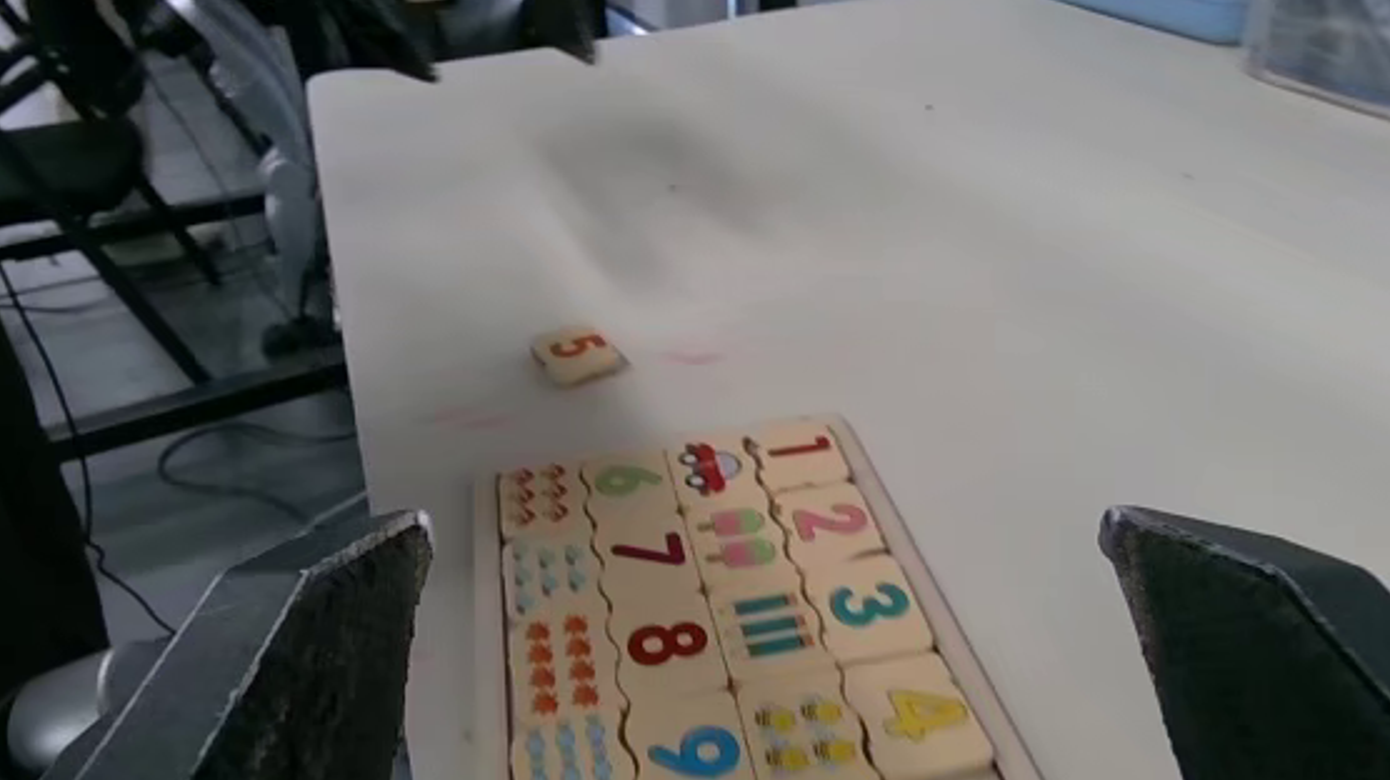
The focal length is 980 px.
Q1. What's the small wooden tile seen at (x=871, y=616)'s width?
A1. 26 millimeters

